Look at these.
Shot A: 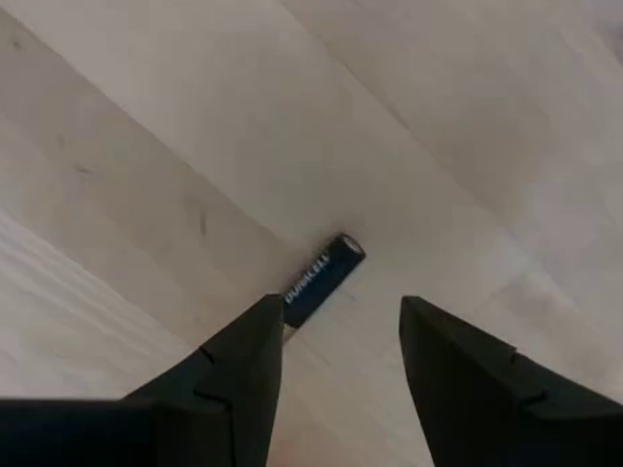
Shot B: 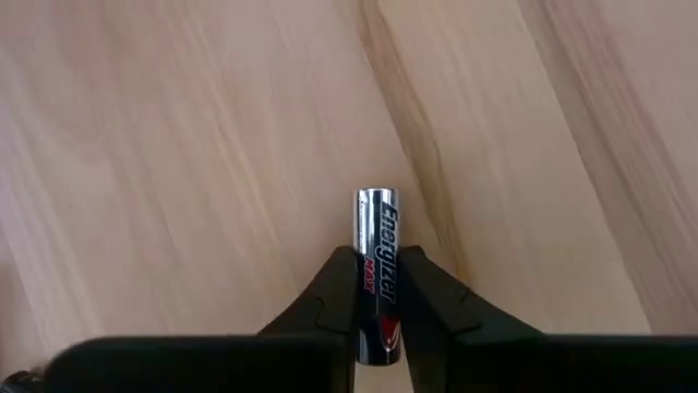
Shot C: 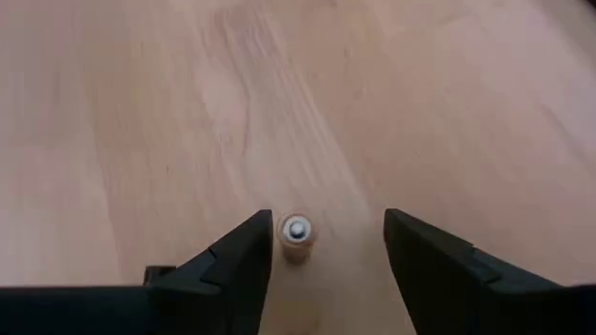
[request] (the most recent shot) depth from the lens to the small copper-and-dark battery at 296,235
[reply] 113 millimeters
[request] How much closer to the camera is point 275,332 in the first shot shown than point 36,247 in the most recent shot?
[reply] 26 millimeters
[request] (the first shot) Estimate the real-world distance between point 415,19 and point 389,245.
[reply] 60 millimeters
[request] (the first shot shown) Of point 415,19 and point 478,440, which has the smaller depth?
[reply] point 478,440
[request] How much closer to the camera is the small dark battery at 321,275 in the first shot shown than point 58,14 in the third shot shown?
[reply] 27 millimeters
